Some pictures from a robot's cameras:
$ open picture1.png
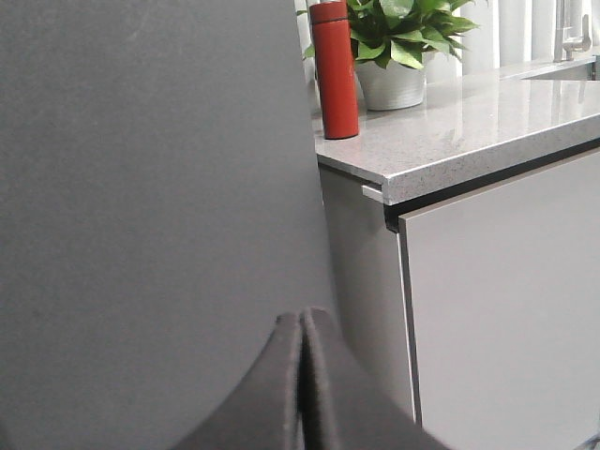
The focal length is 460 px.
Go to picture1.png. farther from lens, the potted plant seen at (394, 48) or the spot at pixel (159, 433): the potted plant seen at (394, 48)
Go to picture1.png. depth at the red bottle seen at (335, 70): 34.8 inches
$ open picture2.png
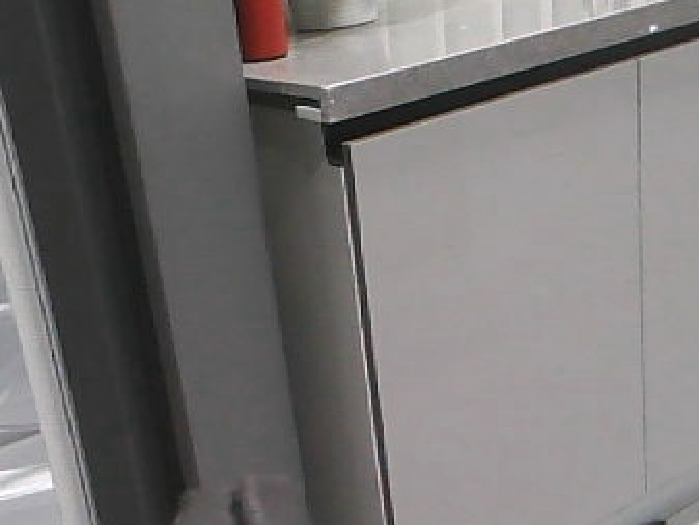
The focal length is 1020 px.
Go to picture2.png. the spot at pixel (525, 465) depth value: 60.1 inches
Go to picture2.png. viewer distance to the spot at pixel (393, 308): 51.9 inches
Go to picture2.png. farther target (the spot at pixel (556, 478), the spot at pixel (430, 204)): the spot at pixel (556, 478)
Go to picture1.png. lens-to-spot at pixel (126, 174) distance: 18.5 inches
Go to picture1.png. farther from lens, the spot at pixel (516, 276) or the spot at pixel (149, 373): the spot at pixel (516, 276)
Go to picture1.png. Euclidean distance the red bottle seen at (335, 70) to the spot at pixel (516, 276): 19.8 inches
